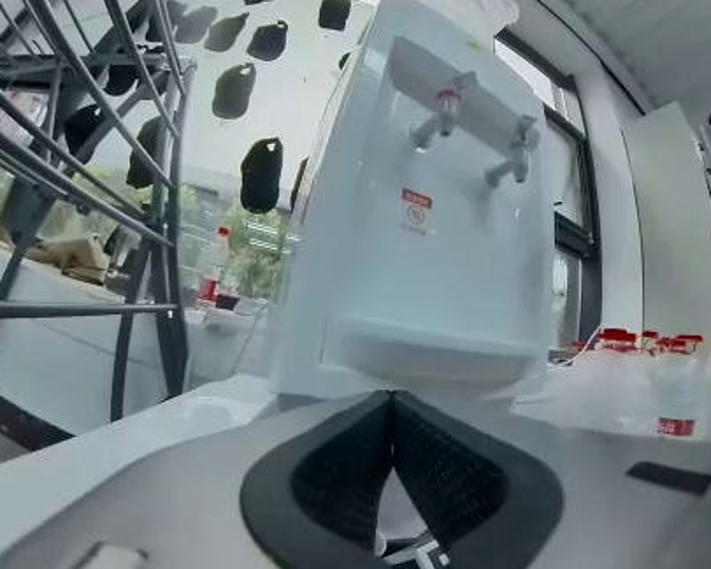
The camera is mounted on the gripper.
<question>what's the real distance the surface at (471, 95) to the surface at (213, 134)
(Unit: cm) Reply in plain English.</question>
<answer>The surface at (213, 134) lies at a distance from the surface at (471, 95) of about 85.0 centimeters.</answer>
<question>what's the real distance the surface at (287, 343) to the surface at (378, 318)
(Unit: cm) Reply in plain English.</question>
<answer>The surface at (378, 318) lies at a distance from the surface at (287, 343) of about 8.0 centimeters.</answer>
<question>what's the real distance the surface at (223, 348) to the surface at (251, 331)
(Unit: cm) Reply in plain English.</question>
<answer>The surface at (251, 331) lies at a distance from the surface at (223, 348) of about 5.5 centimeters.</answer>
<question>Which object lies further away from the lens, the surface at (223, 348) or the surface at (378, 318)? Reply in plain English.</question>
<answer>Ranking the surface at (223, 348) and the surface at (378, 318) by depth, the farther comes out as the surface at (223, 348).</answer>
